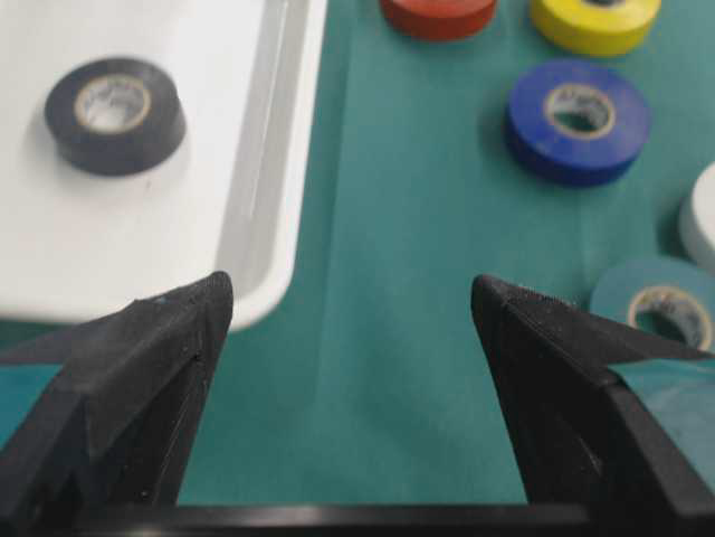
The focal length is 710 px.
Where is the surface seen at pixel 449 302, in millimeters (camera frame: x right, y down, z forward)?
(48, 19, 335)

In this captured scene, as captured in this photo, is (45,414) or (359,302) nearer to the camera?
(45,414)

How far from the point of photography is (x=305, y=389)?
0.311 meters

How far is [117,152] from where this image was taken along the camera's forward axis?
0.345 meters

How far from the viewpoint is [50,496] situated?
0.087 metres

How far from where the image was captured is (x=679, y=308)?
0.320 m

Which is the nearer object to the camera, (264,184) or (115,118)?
(264,184)

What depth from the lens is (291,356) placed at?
318 millimetres

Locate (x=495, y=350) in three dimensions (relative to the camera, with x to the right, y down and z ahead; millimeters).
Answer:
(31, 18, 148)

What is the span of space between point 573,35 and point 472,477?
26.2 centimetres

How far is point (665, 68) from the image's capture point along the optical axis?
416mm

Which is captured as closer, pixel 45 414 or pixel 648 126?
pixel 45 414

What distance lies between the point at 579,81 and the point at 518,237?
0.324 feet

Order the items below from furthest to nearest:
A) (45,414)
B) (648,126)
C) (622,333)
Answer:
1. (648,126)
2. (622,333)
3. (45,414)

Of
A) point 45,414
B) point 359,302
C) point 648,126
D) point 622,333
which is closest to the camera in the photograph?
point 45,414

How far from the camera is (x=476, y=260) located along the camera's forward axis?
347 mm

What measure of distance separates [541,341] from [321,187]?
256 mm

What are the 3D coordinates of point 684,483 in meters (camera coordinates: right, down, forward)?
(0.042, 0.027, 0.088)

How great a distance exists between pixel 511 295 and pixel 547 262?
0.713 feet

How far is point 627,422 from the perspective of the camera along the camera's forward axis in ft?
0.292

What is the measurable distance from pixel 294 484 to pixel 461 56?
26.1 cm

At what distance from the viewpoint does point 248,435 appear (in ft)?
0.983

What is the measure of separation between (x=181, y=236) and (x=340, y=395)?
0.363 ft
